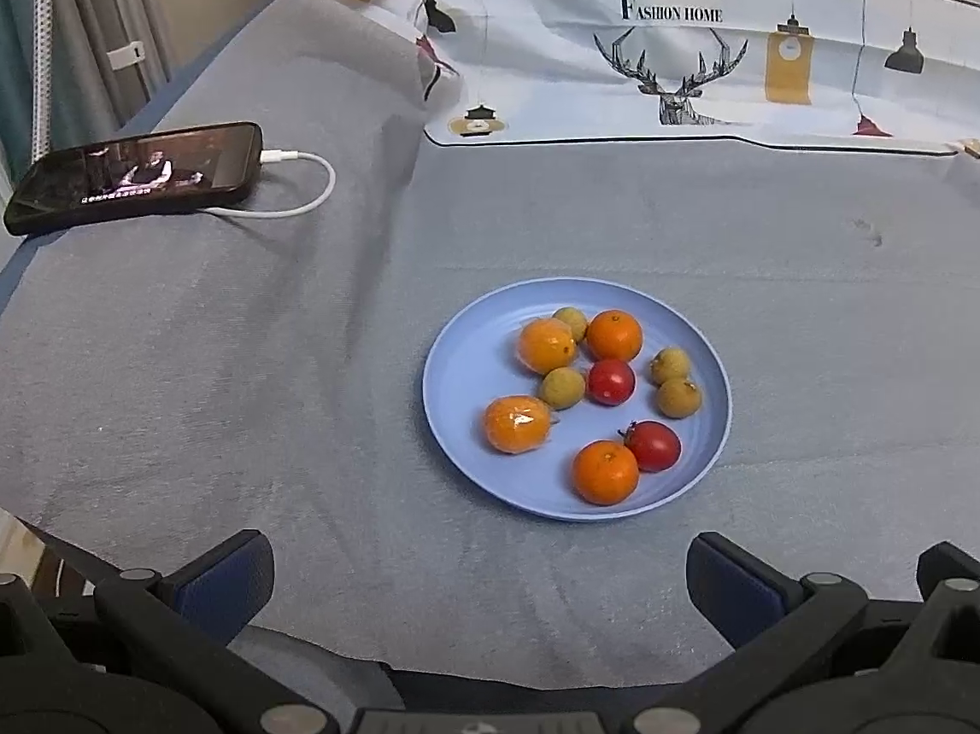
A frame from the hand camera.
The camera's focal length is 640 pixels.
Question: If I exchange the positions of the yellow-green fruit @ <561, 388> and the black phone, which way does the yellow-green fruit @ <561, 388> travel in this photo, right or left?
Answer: left

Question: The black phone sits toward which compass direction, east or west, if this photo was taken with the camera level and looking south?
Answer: east

